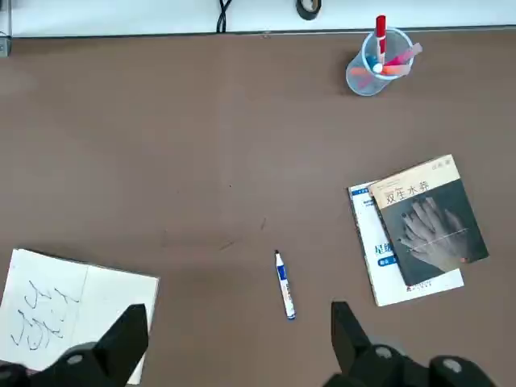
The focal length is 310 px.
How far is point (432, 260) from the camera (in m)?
0.588
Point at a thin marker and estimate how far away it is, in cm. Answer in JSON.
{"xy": [284, 286], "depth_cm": 60.0}
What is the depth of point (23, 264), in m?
0.598
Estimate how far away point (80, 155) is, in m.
0.613
